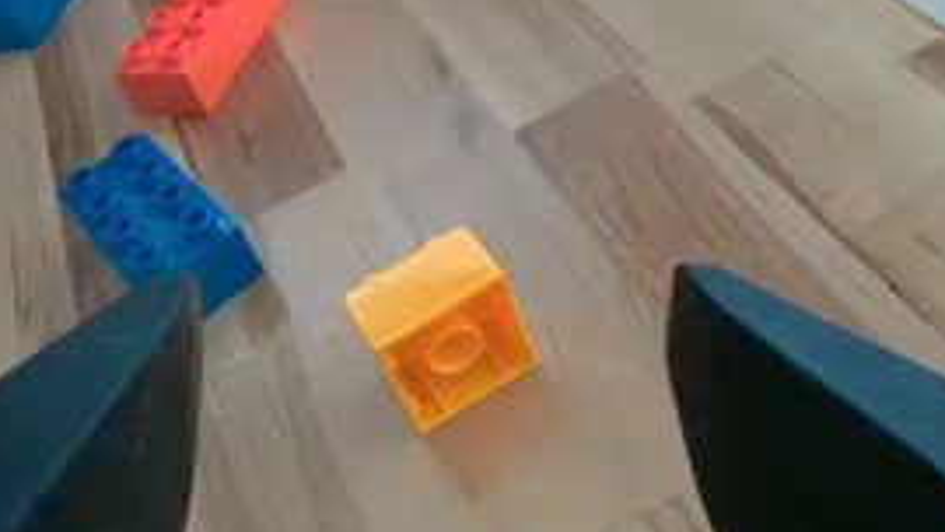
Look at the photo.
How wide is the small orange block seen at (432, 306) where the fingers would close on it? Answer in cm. Maybe 3.2 centimeters.
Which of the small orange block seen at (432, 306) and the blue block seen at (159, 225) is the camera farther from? the blue block
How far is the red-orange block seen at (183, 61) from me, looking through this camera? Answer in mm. 371 millimeters.
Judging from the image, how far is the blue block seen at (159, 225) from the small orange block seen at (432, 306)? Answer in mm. Estimated: 98 millimeters.
